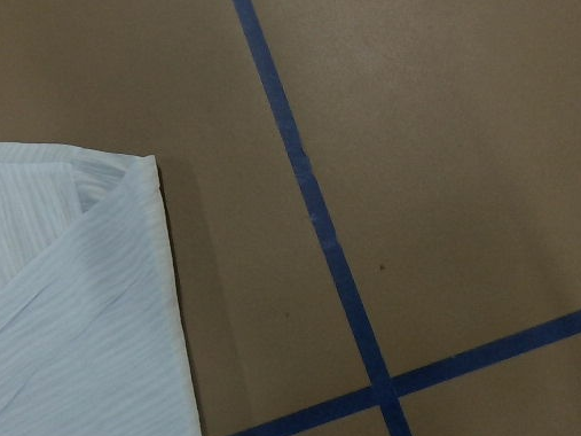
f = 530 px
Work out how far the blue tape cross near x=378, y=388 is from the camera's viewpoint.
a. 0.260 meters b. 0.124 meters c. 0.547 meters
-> a
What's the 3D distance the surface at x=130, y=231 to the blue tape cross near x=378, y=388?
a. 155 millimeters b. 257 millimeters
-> a
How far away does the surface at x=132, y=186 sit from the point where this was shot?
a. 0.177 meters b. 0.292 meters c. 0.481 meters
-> b
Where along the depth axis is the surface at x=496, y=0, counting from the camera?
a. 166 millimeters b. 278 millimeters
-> b
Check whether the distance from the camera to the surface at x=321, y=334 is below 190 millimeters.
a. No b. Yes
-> a
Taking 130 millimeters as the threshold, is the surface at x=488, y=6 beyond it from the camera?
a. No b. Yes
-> b
